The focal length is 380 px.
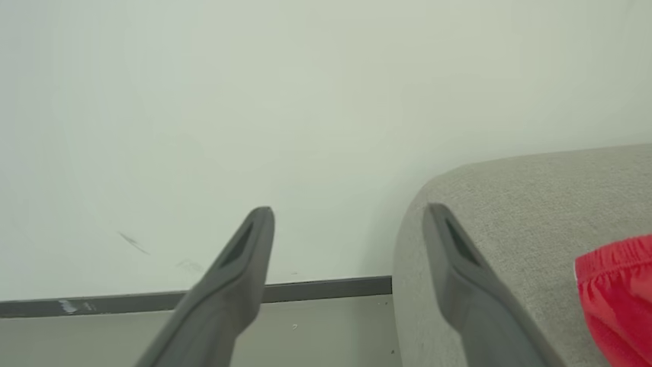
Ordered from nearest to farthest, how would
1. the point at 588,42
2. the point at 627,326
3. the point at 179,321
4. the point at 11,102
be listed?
the point at 179,321, the point at 627,326, the point at 588,42, the point at 11,102

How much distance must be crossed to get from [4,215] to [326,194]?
56.3 cm

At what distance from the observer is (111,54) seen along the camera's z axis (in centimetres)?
49.8

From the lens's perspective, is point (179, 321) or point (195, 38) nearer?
point (179, 321)

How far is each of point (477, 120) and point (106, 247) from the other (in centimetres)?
65.3

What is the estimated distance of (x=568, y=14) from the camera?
44.3 centimetres

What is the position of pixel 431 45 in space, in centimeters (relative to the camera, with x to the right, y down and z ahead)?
(13.1, -16.9, 47.2)

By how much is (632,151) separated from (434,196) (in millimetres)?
192

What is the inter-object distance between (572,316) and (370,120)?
35.8cm

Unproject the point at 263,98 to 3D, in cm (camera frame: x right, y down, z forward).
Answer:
(-8.3, -11.4, 52.0)

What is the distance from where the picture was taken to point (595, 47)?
46.0 centimetres

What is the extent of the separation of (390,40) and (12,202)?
26.12 inches

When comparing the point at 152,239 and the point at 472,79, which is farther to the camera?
the point at 152,239

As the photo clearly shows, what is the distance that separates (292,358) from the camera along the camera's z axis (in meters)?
0.619

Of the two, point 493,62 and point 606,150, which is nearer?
point 606,150

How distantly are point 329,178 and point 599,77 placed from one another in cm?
37.8

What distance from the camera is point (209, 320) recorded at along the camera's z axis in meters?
0.072

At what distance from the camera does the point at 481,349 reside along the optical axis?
0.070 metres

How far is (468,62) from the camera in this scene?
479mm

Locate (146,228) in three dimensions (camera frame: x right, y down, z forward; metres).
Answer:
(-0.306, 0.077, 0.649)

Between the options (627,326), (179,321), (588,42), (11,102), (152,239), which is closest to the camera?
(179,321)

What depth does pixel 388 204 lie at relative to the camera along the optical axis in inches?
23.65

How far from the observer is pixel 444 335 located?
0.273 m
